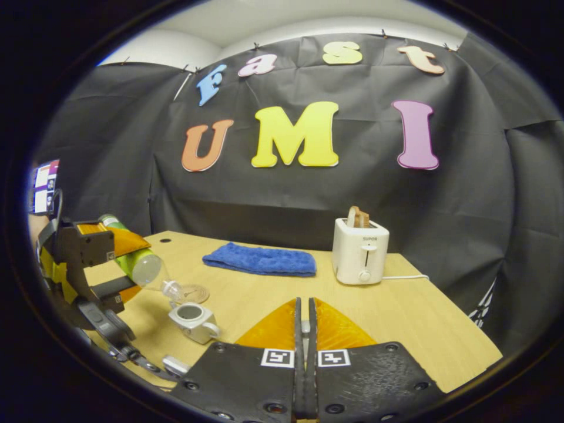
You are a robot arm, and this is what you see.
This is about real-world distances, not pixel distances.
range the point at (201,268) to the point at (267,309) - 28 cm.
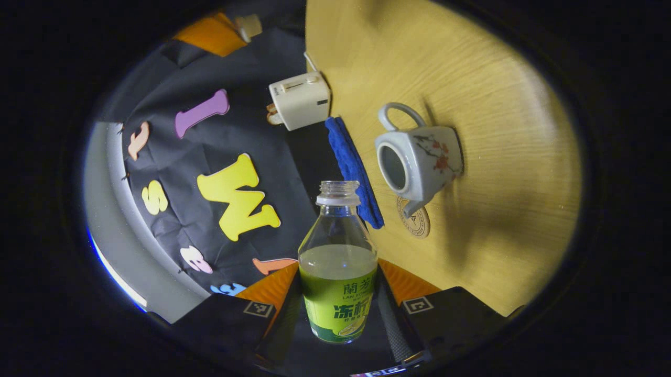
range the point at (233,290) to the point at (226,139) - 92 cm.
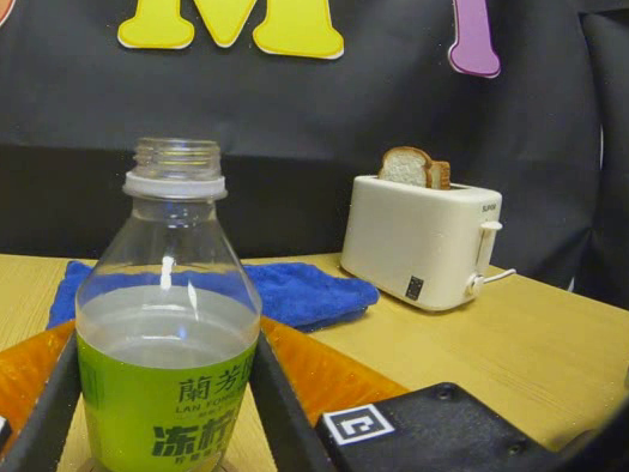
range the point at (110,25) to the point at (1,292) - 40 cm.
